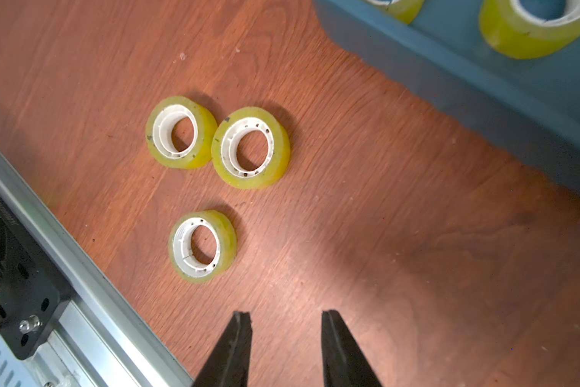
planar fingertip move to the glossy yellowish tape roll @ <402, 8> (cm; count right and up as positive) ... +6.0, +10.5
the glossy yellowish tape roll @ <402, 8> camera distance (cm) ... 14.0
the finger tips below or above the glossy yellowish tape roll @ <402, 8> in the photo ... below
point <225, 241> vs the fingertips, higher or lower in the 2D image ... higher
